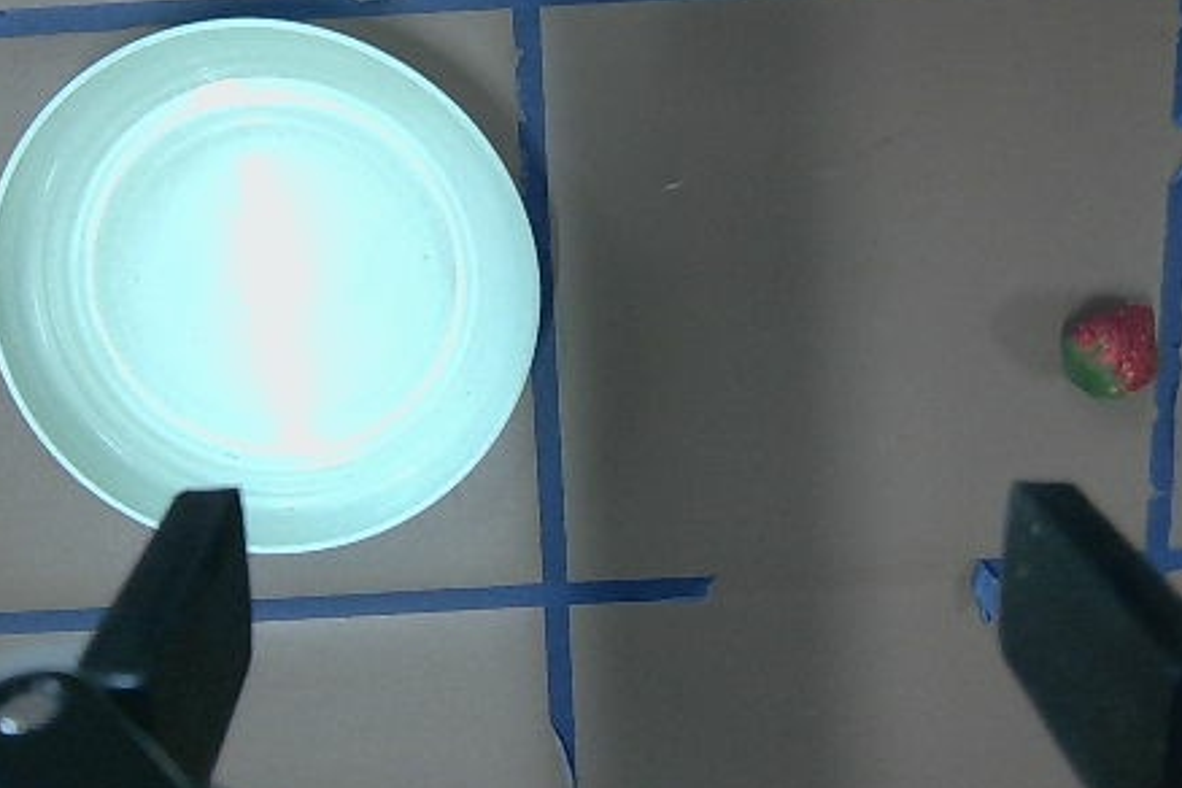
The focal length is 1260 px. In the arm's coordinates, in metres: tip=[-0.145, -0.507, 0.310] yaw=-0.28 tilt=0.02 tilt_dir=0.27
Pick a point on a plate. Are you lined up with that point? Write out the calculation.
Plate: at (260, 273)
Spot straight below the gripper: (564, 156)
Offset right in the image ≈ -0.113 m
Offset up in the image ≈ -0.041 m
Image right, in the arm's axes = (cos(yaw), sin(yaw)) = (cos(-0.28), sin(-0.28)) = (0.961, -0.276)
Image up, in the arm's axes = (-sin(yaw), cos(yaw)) = (0.276, 0.961)
Move = offset right * image right + offset up * image up = -0.113 * (0.961, -0.276) + (-0.041) * (0.276, 0.961) = (-0.120, -0.008) m
New position = tip + move = (-0.145, -0.507) + (-0.120, -0.008) = (-0.265, -0.515) m
Length of the move = sqrt((-0.120)^2 + (-0.008)^2) = 0.120 m
Lined up (within 0.02 m)? 0.120 >= 0.02, so no
